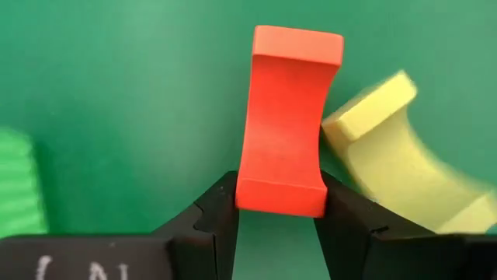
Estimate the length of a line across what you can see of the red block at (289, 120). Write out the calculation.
Real size: about 6.1 cm
Edge pixels: (279, 213), (300, 29)
Apparent size = sqrt((300 - 279)^2 + (213 - 29)^2) = 185 px
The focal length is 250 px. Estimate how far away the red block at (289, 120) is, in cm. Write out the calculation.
Depth = focal length * real size / apparent size = 250 * 6.1 / 185 = 8.2 cm
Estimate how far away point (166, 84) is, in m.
0.119
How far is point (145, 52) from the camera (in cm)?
12.0
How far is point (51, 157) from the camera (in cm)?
11.4
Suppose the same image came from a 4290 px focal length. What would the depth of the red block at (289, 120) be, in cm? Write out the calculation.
Depth = focal length * real size / apparent size = 4290 * 6.1 / 185 = 141.5 cm
